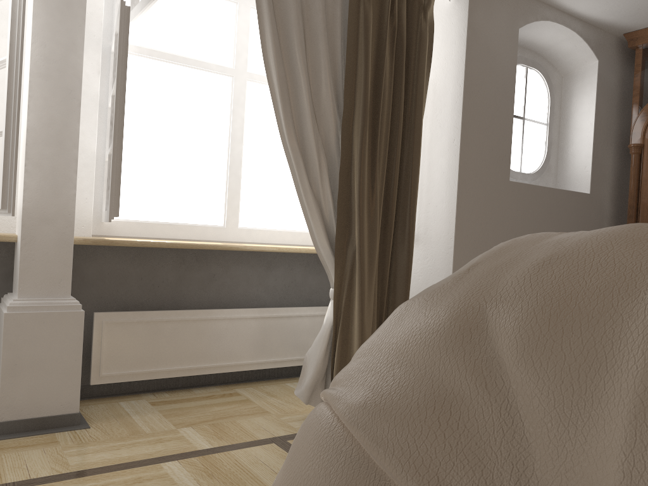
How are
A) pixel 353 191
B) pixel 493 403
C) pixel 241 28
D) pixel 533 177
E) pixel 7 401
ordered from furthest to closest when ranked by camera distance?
pixel 533 177
pixel 241 28
pixel 353 191
pixel 7 401
pixel 493 403

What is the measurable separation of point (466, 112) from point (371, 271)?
1.00 meters

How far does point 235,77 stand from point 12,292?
1.68 m

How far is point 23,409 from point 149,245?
0.87m

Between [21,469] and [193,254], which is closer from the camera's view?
[21,469]

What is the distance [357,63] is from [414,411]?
8.15 feet

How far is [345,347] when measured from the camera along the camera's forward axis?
2673 mm

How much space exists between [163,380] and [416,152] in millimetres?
1795

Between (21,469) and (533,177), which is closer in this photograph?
(21,469)

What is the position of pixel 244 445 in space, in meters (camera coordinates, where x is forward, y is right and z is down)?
(2.29, -0.32, 0.83)

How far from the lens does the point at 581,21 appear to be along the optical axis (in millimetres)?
3472

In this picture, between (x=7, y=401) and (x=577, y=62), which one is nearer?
(x=7, y=401)

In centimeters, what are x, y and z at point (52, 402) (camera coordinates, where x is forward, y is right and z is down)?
(233, -113, 66)

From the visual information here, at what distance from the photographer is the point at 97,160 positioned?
114 inches

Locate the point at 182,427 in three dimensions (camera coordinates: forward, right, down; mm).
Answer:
(2458, -619, 808)

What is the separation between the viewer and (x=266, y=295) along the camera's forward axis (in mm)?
3339

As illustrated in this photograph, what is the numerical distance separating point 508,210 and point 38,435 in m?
2.55

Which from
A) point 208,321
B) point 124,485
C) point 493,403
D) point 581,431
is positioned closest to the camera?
point 581,431

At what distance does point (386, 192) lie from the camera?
9.34ft

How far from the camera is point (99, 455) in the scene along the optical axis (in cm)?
211

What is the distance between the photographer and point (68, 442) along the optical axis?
2.21m

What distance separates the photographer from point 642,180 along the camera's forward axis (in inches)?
140

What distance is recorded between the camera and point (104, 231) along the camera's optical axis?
2918mm
